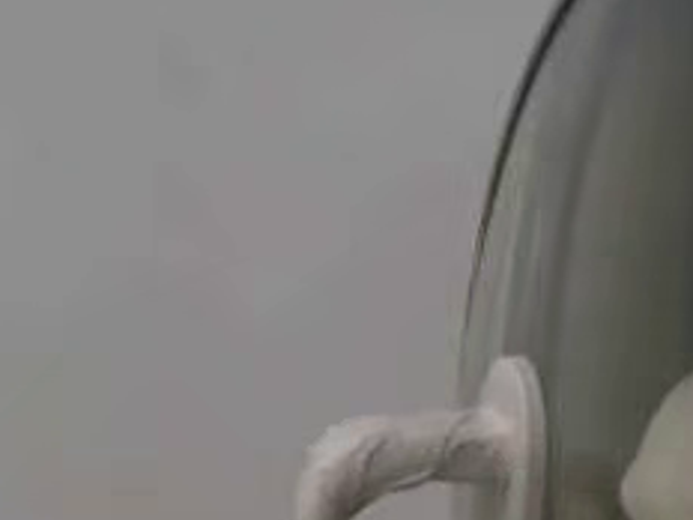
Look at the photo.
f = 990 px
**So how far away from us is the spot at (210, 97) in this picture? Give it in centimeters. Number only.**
47.7

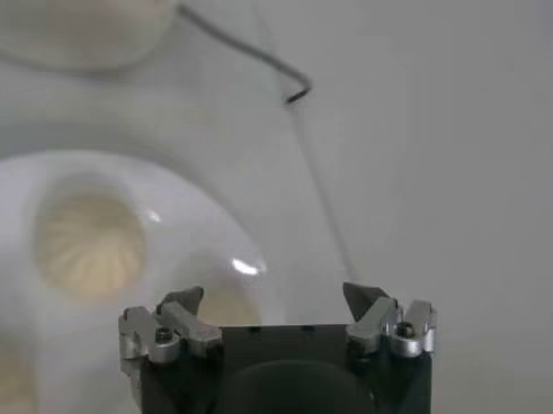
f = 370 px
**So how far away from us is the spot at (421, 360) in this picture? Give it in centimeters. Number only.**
15.1

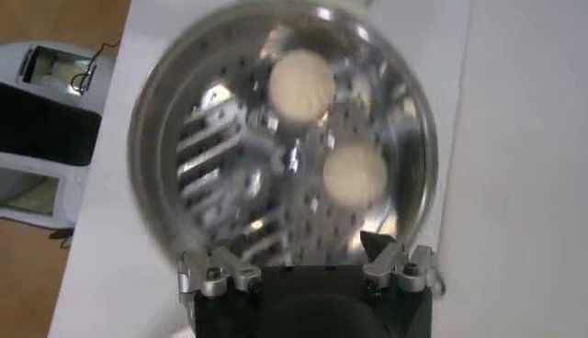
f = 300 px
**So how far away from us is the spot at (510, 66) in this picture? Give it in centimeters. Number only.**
57.4

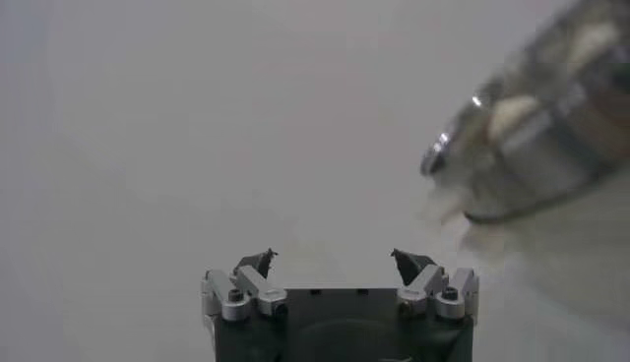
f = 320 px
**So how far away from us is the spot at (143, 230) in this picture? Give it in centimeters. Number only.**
63.8

